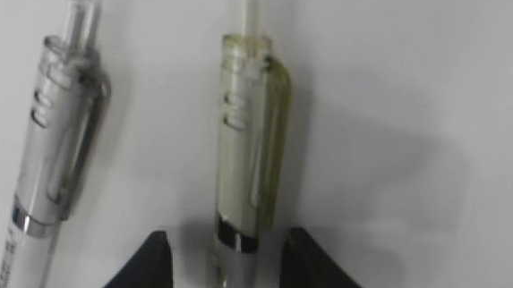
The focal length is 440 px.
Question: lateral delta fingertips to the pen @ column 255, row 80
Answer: 0.3 inches right

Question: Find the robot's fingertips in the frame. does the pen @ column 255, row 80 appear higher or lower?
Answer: Higher

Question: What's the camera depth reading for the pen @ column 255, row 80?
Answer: Around 3.8 inches

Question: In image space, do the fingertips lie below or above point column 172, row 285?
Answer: Above

